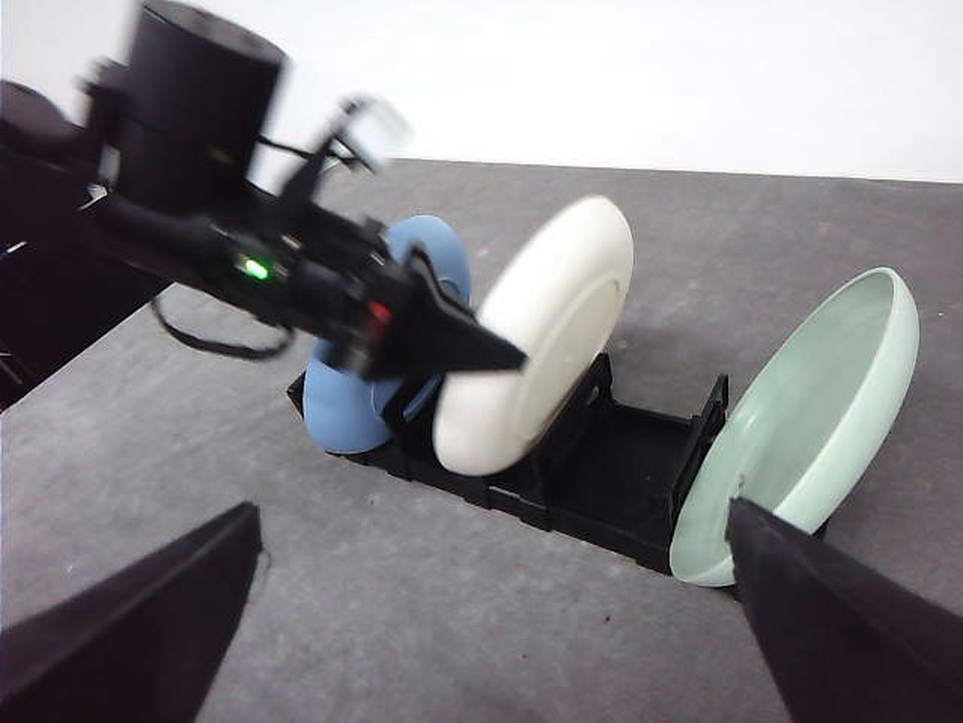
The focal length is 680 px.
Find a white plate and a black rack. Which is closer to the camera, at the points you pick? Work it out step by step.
White plate: at (557, 300), depth ~ 35.1 cm
Black rack: at (607, 478), depth ~ 49.5 cm
Comparison: 35.1 < 49.5
Closer to the camera: white plate
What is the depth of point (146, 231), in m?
0.31
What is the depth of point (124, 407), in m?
0.74
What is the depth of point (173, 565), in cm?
9.6
